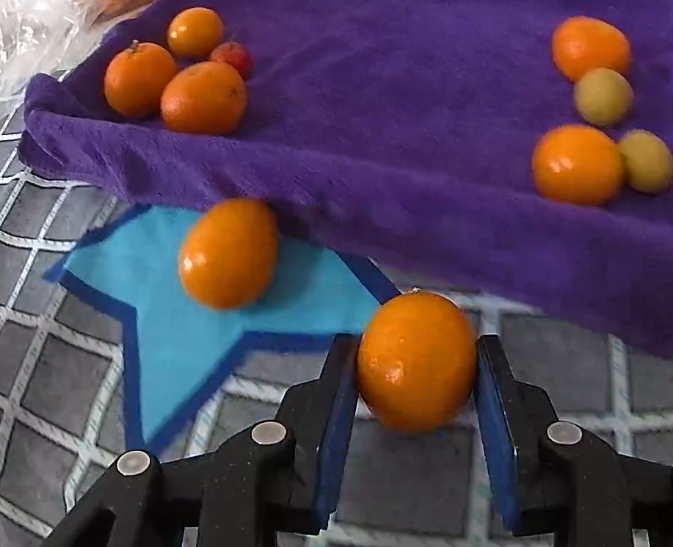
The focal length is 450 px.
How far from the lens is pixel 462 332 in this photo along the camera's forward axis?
108 mm

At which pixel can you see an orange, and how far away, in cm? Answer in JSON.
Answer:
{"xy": [417, 360], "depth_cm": 10.2}

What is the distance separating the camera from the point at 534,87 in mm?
188

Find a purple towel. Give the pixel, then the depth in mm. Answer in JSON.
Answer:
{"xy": [407, 114], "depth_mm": 189}

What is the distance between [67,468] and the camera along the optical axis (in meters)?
0.131

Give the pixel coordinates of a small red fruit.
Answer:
(231,56)

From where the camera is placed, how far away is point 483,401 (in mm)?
99

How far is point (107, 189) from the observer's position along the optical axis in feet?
0.647

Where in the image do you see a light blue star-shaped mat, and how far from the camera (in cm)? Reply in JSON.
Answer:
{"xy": [166, 319], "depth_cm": 16.0}

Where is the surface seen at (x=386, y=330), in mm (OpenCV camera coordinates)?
(12, 14, 109)

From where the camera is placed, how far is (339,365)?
0.104 metres

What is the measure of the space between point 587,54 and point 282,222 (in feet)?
0.514

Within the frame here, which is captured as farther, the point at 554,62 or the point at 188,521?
the point at 554,62

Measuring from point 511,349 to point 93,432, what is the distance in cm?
14.5

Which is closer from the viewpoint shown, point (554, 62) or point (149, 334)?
point (149, 334)

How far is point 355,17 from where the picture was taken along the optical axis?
24.5cm

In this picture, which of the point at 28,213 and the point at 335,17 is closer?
the point at 28,213

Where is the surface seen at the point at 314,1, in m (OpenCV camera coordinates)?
(-0.021, -0.180, 0.264)

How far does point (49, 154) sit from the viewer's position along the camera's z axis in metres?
0.209

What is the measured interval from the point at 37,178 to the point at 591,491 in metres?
0.284

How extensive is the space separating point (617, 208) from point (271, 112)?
15.8 centimetres
